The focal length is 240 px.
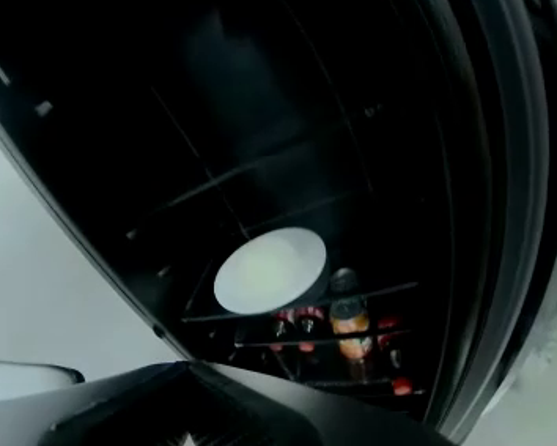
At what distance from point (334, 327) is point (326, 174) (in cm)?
26.0

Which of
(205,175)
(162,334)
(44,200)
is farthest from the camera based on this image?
(205,175)

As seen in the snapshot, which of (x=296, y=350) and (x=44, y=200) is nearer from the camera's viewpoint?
(x=44, y=200)

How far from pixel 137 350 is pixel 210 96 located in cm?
65.7

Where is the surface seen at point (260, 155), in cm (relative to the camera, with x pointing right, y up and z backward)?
(-2.9, 12.4, -44.1)

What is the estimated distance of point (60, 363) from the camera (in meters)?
0.322

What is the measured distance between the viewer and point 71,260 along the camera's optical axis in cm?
43.2

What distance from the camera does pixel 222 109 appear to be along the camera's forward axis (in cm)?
40.4

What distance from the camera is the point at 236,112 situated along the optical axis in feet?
1.333

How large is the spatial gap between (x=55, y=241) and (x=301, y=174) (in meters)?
0.588

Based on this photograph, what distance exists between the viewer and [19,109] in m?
0.154

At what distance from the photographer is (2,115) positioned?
0.134m

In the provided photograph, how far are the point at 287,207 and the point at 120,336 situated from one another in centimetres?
53.9

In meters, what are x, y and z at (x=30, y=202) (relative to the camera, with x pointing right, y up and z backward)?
(-0.584, 0.072, -0.370)

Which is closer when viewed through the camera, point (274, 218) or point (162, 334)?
point (162, 334)

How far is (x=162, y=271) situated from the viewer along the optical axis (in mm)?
293

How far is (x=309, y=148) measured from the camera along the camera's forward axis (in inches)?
16.89
